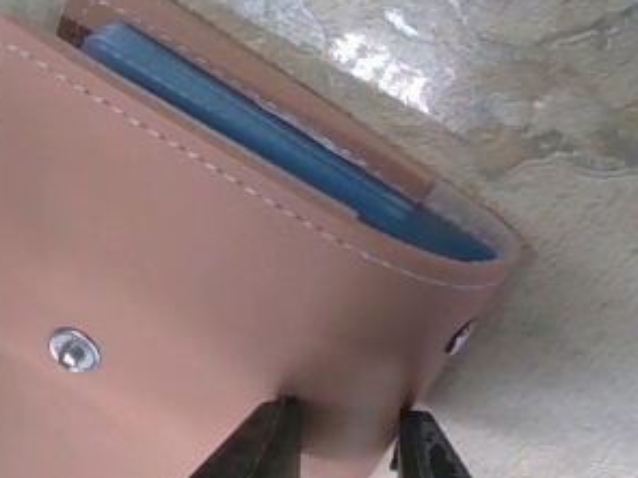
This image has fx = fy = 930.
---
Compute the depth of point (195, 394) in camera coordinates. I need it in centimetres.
It's 15.1 centimeters away.
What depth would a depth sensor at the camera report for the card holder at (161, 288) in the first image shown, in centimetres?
14.2 centimeters, roughly.
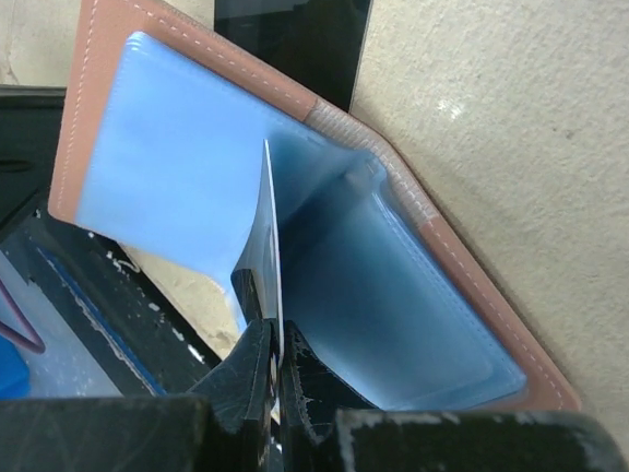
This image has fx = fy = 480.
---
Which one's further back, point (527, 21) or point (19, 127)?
Farther: point (19, 127)
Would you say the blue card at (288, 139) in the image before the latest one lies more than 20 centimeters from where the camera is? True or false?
false
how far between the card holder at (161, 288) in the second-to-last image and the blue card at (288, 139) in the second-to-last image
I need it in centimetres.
roughly 3.1 centimeters
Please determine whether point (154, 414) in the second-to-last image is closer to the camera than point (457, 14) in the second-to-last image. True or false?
false
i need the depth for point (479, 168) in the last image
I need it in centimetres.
That's 11.4 centimeters.
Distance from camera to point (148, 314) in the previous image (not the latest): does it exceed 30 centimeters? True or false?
false
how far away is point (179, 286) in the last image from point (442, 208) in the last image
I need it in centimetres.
14.3 centimeters or so.
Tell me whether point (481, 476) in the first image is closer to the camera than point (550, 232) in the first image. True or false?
false
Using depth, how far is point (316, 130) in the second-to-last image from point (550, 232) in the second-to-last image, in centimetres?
About 3.6 centimeters.
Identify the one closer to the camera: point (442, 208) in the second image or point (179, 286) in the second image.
Going with point (442, 208) in the second image.
